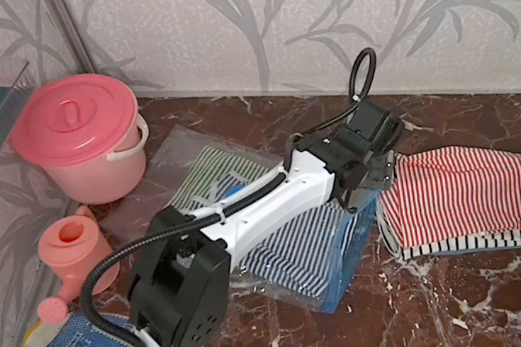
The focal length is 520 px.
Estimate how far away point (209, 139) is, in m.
1.148
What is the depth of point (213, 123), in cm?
117.7
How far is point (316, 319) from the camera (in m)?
0.892
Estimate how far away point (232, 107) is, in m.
1.215
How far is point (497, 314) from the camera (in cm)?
90.1
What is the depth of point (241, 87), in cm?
126.3
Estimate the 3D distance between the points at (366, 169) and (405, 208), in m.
0.326
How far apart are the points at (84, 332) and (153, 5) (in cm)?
63.8
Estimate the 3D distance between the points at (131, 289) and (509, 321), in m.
0.642
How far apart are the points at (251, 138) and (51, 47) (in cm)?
44.6
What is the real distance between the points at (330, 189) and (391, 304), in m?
0.369
